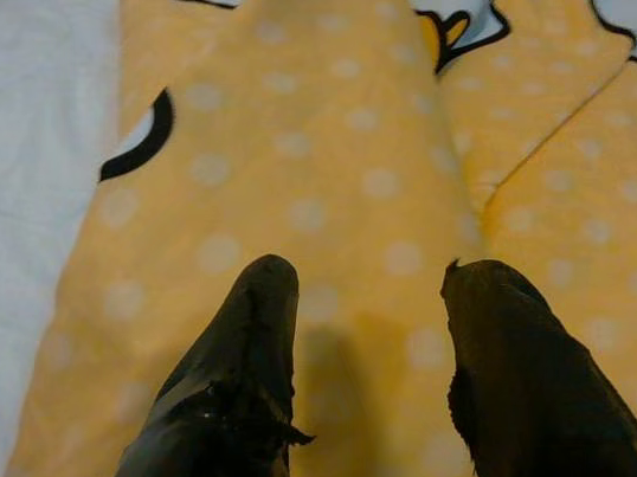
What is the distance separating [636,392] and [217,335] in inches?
5.79

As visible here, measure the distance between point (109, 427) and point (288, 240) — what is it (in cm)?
6.7

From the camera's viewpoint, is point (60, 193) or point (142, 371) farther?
point (60, 193)

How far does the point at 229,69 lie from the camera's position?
16.4 centimetres

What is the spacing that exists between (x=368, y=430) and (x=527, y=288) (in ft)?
0.20

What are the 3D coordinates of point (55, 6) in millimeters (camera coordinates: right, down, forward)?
(-183, -162, 339)

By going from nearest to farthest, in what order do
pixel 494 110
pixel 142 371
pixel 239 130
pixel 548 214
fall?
pixel 142 371 → pixel 239 130 → pixel 548 214 → pixel 494 110

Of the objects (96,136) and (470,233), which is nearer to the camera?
(470,233)

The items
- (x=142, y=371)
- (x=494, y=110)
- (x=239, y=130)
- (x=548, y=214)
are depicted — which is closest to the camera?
(x=142, y=371)

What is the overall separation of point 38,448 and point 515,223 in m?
0.17

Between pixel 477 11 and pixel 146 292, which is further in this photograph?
pixel 477 11

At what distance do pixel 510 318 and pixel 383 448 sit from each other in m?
0.06

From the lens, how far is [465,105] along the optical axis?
226mm

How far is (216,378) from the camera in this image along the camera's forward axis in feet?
0.21

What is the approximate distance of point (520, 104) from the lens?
226mm

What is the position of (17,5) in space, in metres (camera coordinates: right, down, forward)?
(-0.212, -0.164, 0.344)

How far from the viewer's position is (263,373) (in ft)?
0.22

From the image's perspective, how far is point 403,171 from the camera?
0.16 metres

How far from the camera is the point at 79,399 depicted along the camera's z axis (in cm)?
12.5

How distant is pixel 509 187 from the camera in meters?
0.20

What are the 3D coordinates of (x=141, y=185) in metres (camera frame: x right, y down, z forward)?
(-0.051, -0.015, 0.140)

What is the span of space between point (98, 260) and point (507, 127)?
0.591 ft

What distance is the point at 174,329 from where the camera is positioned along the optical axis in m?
0.13
